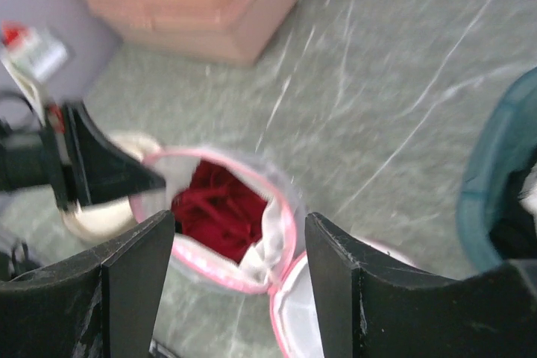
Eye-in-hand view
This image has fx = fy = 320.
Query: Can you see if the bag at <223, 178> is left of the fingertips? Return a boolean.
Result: True
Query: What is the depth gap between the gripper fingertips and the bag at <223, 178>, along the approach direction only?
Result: ~0.148 m
